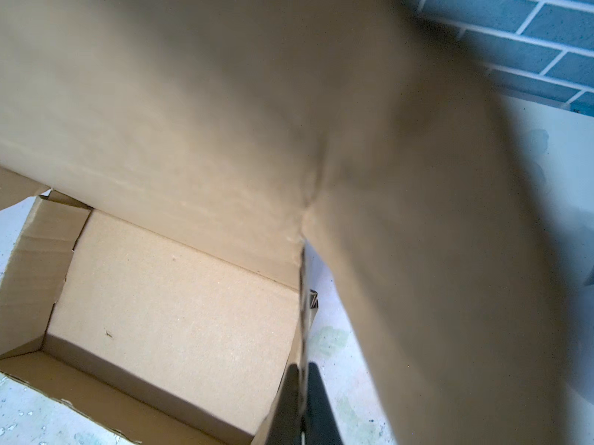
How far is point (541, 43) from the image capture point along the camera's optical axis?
1.072 ft

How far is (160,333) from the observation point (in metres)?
0.27

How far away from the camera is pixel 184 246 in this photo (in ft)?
0.96

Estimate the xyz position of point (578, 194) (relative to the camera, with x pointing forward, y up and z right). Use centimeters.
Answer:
(31.6, 3.3, 35.8)

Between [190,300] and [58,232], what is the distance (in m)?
0.16

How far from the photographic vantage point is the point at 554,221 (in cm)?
30.8

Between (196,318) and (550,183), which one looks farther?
(550,183)

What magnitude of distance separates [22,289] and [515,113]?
2.055ft

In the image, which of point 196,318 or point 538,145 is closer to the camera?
point 196,318

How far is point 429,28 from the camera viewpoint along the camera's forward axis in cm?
35.9

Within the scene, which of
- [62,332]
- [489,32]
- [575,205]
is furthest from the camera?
[489,32]

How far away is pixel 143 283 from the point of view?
0.948ft

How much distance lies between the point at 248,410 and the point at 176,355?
0.310 feet

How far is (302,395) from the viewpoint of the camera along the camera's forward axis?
0.248 feet

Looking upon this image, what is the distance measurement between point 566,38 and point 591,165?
0.15 m

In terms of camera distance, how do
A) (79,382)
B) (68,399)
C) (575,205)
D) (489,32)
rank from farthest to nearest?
(489,32), (575,205), (79,382), (68,399)

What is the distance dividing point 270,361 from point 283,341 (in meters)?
0.02

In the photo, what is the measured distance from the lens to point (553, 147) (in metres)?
0.34

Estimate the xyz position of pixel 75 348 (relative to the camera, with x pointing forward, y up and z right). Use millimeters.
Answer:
(274, -131, -245)

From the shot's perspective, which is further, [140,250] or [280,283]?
[140,250]

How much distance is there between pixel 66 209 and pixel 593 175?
0.64 meters

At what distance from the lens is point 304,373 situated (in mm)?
84

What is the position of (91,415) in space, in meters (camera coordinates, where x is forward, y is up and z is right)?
(0.226, -0.167, -0.189)
